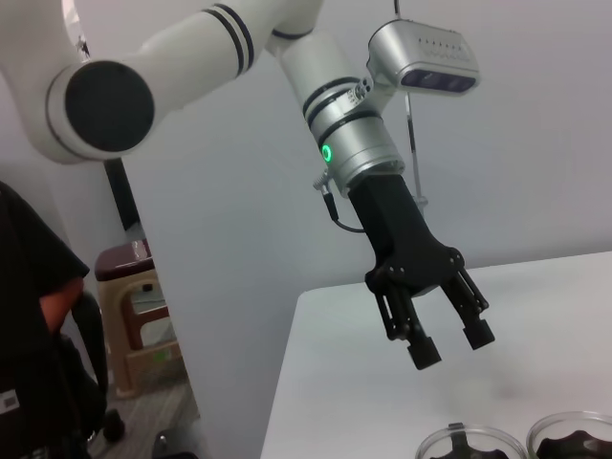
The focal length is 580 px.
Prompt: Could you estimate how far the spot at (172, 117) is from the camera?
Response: The camera is 30.2 inches from the spot at (172, 117).

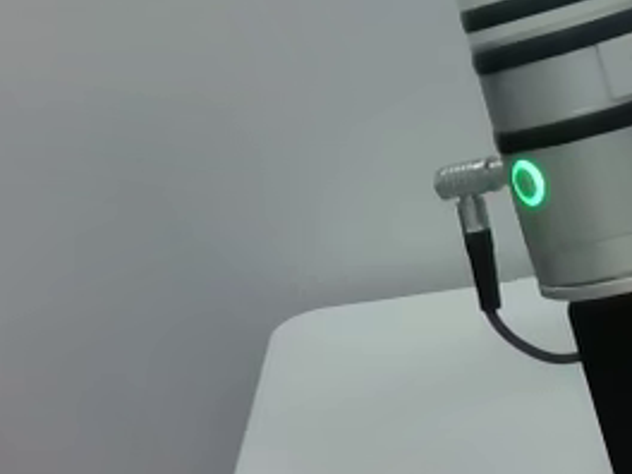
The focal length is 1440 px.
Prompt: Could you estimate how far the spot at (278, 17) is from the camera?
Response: The camera is 30.1 inches from the spot at (278, 17).

